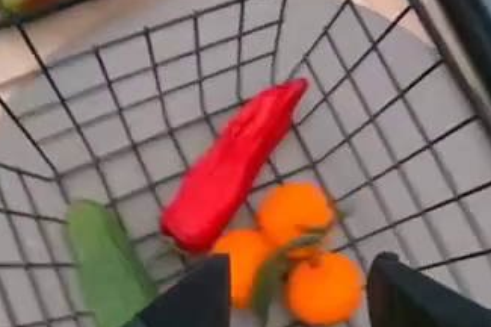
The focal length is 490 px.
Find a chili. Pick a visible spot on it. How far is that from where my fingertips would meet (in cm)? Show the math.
Where the fingertips would meet: at (300, 278), depth ~ 10.9 cm
Chili: at (228, 162), depth ~ 27.7 cm
Ahead = object depth - fingertip depth = 27.7 - 10.9 = 16.8 cm
Right of the fingertips ~ -2.4 cm
Down from the fingertips ~ -3.6 cm
Distance = sqrt(ahead**2 + right**2 + down**2) = sqrt(16.8**2 + (-2.4)**2 + (-3.6)**2) = 17.3 cm
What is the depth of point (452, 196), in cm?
32.6
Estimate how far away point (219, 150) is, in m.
0.279
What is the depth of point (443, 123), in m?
0.340
